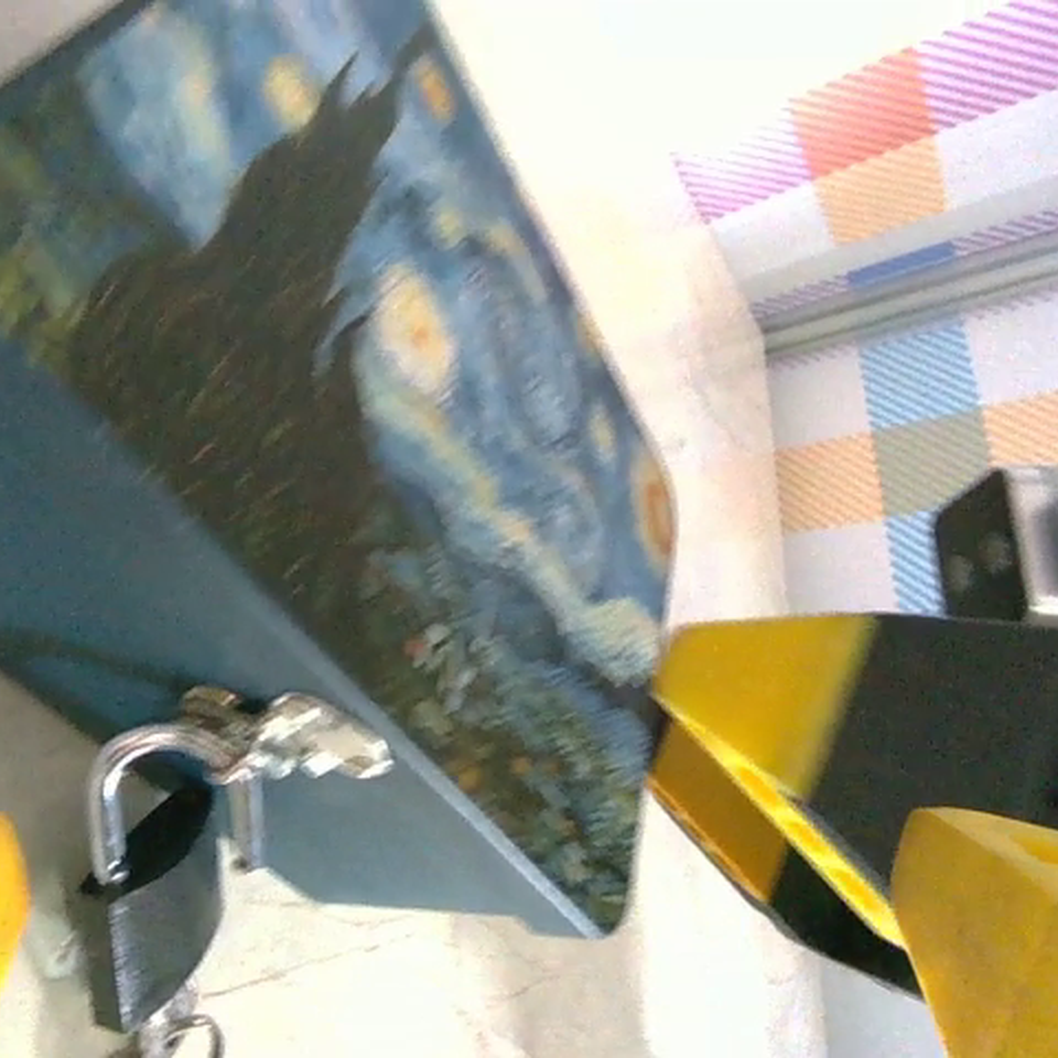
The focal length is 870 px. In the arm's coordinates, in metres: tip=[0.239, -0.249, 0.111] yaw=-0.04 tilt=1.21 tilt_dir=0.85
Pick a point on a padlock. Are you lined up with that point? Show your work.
Padlock: pixel (153, 893)
Where the gripper would land if it went straight down: (302, 860)
Offset right in the image ~ 0.023 m (measured in the arm's xy plane; from this camera angle, the point appears left of the landing spot)
Offset up in the image ~ -0.005 m
Image right, in the arm's axes = (cos(yaw), sin(yaw)) = (cos(-0.04), sin(-0.04)) = (0.999, -0.040)
Image up, in the arm's axes = (-sin(yaw), cos(yaw)) = (0.040, 0.999)
Move = offset right * image right + offset up * image up = 0.023 * (0.999, -0.040) + (-0.005) * (0.040, 0.999) = (0.023, -0.006) m
New position = tip + move = (0.239, -0.249) + (0.023, -0.006) = (0.262, -0.255) m
Length of the move = sqrt(0.023**2 + (-0.006)**2) = 0.024 m
Lined up (within 0.02 m)? 0.024 >= 0.02, so no
